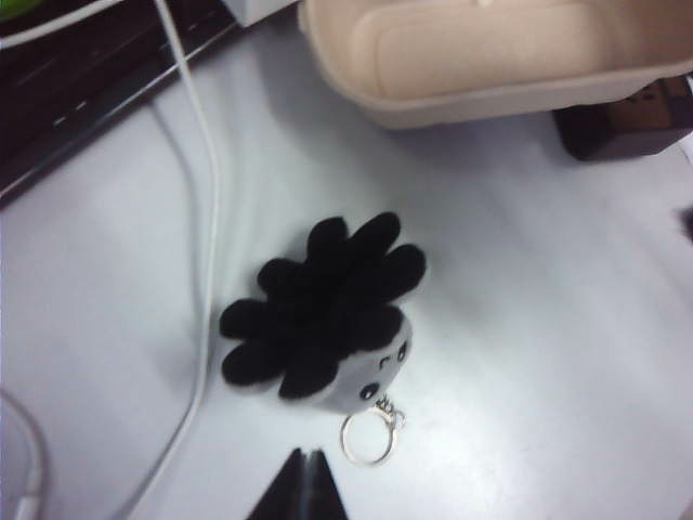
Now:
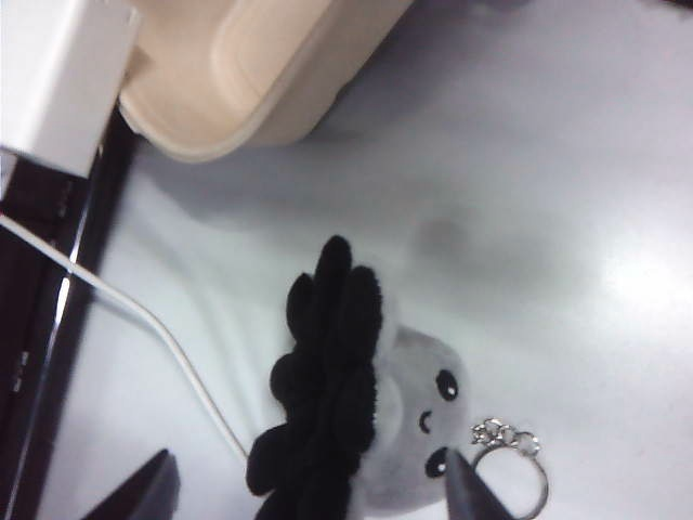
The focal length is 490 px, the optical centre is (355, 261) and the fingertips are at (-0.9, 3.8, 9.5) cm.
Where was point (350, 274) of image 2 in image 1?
[401, 245]
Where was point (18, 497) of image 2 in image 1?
out of view
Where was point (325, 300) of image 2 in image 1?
[355, 248]
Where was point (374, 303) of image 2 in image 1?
[418, 272]
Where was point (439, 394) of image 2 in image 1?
[397, 353]
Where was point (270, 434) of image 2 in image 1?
[254, 304]
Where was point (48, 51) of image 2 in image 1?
out of view
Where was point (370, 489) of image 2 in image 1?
[341, 378]
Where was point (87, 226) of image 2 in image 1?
[199, 53]
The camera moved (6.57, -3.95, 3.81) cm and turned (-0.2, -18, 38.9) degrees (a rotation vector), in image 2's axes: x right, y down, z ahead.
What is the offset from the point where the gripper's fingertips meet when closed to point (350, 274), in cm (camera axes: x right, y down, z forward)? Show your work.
Match in image 1: (401, 245)
Lens distortion: small
With the camera's turn undone = (401, 245) rotated by (0.2, 18, -38.9) degrees = (531, 162)
Parallax in x = 531 − 350 = 181 px
Pixels from centre = 531 − 355 = 176 px
Depth = (focal length × move right − pixels from centre × move ahead) ÷ parallax = (490 × 6.57 − 176 × 3.81) ÷ 181 = (3219.3 − 670.56) ÷ 181 = 2548.74 ÷ 181 = 14.1 cm
Right of the camera = (x − centre x) × depth ÷ focal length = (350 − 355) × 14.1 ÷ 490 = -0.1 cm
Down from the camera = (y − centre y) × depth ÷ focal length = (274 − 261) × 14.1 ÷ 490 = 0.4 cm
From the fingertips = (right, down, depth) − fingertips = (-0.1, 0.4, 14.1) − (-0.9, 3.8, 9.5) = (0.8, -3.4, 4.6) cm
Is that point where the fingertips would close? no
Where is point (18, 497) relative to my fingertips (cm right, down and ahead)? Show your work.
Match in image 1: out of view, so can't triangulate
Depth by eye ≈ 18.9 cm
Right of the camera = (x − centre x) × depth ÷ focal length = (18 − 355) × 18.9 ÷ 490 = -13.0 cm
Down from the camera = (y − centre y) × depth ÷ focal length = (497 − 261) × 18.9 ÷ 490 = 9.1 cm
From the fingertips = (right, down, depth) − fingertips = (-13.0, 9.1, 18.9) − (-0.9, 3.8, 9.5) = (-12.1, 5.3, 9.4) cm
Is that point where the fingertips would close? no
